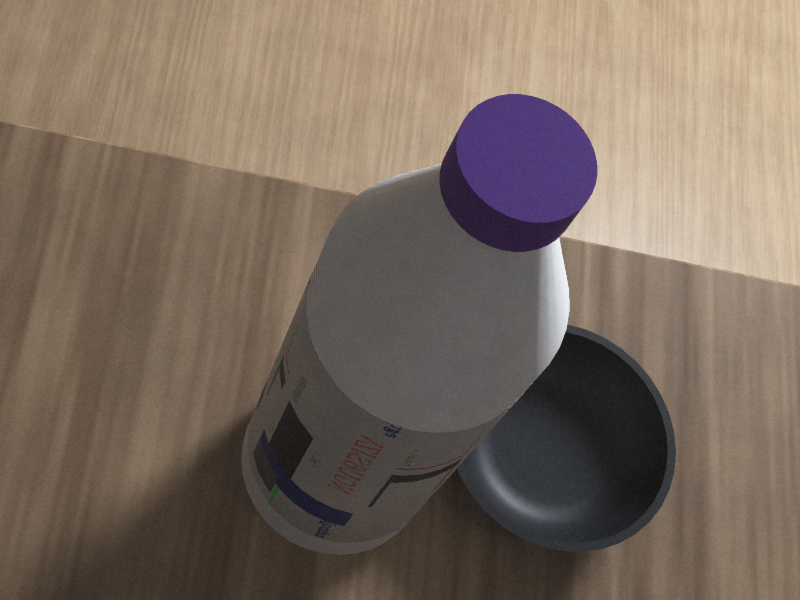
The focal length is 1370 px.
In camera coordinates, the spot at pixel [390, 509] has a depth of 0.396 m.
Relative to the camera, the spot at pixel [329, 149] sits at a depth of 1.391 m.
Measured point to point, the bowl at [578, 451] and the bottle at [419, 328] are 0.181 m apart.
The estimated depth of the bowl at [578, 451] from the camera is 0.471 m.
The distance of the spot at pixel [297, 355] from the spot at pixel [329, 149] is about 1.053 m.
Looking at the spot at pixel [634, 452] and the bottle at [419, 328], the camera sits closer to the bottle at [419, 328].
